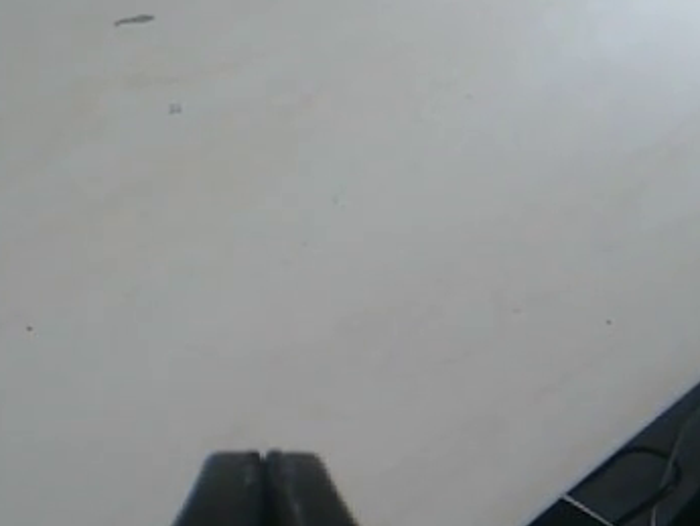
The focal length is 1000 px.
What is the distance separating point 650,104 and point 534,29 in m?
0.056

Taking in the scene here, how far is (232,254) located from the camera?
326 mm

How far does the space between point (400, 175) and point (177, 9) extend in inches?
3.78

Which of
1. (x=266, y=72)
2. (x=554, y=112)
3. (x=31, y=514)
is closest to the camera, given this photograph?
(x=31, y=514)

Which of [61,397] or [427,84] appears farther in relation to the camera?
[427,84]

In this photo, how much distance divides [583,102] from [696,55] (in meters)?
0.060

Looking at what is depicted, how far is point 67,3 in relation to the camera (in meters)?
0.317

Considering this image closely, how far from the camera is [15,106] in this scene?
305mm

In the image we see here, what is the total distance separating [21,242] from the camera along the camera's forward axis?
299 mm

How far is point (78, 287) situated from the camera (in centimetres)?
30.4

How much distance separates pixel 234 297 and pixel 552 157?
13.7 centimetres

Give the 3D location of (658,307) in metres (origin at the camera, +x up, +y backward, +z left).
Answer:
(-0.017, -0.389, -0.115)

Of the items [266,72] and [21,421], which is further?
[266,72]

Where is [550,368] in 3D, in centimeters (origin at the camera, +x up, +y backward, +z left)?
(-3.8, -36.6, -7.1)

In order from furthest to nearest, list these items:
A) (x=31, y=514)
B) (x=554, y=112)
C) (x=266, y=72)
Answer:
(x=554, y=112)
(x=266, y=72)
(x=31, y=514)

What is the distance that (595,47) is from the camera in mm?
398

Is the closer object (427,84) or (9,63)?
(9,63)

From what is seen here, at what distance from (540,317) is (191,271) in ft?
0.427

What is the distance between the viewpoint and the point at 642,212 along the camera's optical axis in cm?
39.4

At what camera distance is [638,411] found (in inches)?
14.88

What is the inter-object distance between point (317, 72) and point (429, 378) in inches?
4.45

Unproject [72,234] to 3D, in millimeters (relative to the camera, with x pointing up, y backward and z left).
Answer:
(9, -306, 87)

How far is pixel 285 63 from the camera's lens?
344mm
